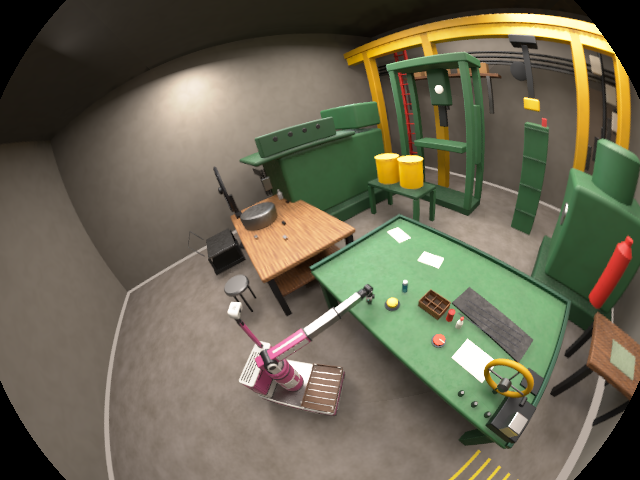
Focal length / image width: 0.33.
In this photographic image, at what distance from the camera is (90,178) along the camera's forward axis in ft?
9.800

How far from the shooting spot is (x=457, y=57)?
2.141 metres

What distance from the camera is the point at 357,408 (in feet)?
5.553

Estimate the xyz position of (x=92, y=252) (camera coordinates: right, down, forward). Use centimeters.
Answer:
(-638.0, 35.1, 340.0)

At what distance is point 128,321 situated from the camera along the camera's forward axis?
11.300 ft

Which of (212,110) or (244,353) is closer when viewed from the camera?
(244,353)

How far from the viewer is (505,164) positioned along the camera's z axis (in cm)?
416.4

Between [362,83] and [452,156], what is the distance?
4.075 m

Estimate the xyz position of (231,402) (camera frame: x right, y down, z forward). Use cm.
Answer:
(-110.9, 203.6, 192.2)

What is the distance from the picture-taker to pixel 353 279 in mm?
2160

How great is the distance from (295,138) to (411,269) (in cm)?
298.5

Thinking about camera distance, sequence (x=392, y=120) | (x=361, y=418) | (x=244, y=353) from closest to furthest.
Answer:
(x=361, y=418) < (x=244, y=353) < (x=392, y=120)

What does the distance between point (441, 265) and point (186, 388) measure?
3748 mm

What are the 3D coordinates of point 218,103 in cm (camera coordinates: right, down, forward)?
(-266.4, -358.2, 427.0)

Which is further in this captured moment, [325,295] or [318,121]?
[318,121]

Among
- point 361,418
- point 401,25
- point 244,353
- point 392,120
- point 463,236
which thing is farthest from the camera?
point 392,120

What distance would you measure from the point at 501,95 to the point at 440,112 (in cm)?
244.8

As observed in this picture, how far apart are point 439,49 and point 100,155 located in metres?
10.008

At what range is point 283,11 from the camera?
107.26 inches

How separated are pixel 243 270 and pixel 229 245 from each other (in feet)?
1.970

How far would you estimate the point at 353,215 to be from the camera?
4.906 metres

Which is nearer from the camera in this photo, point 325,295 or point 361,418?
point 361,418

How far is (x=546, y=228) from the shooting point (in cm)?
274.5
